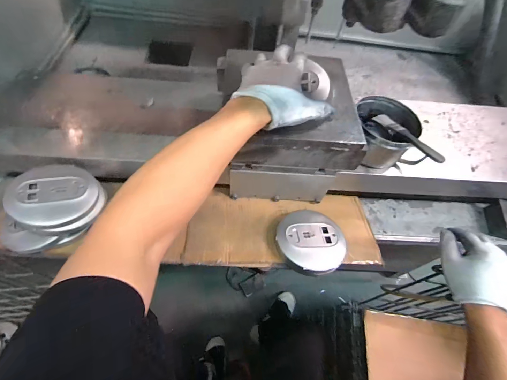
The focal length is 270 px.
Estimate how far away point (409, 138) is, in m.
0.510
